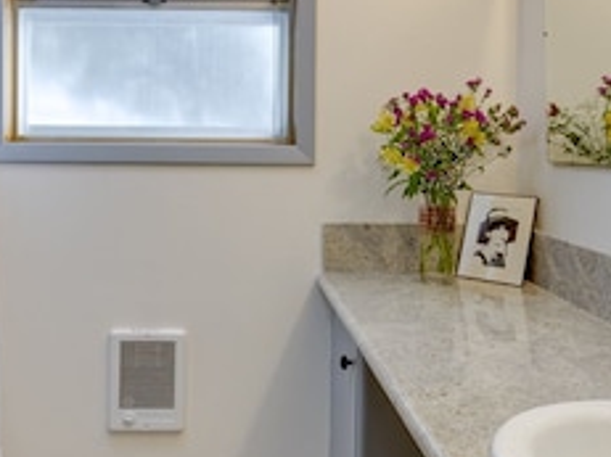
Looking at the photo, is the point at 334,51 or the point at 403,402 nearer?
the point at 403,402

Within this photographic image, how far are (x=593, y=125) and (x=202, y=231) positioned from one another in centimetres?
112

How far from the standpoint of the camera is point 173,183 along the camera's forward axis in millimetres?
2399

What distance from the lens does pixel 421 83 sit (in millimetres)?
2435

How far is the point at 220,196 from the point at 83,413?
0.77 meters

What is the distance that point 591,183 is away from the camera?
6.72ft

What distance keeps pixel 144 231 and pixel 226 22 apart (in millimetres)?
694

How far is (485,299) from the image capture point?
6.95 feet

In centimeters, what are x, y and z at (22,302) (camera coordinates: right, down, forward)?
(-85, 22, 239)

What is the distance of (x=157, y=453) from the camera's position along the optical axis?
8.04ft

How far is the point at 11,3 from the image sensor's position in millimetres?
2403

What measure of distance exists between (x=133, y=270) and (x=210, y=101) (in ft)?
1.88

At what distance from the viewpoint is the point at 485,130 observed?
2.30 m

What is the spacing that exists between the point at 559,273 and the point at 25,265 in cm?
151

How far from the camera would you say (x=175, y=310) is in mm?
2431

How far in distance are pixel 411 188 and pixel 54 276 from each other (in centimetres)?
108

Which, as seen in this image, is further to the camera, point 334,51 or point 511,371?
point 334,51

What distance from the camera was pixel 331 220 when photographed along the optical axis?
2.44 m

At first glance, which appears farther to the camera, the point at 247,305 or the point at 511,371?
the point at 247,305

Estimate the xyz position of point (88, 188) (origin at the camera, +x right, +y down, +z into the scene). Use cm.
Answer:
(-65, -12, 238)

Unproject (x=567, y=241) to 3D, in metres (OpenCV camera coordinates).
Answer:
(0.67, 0.03, 2.15)
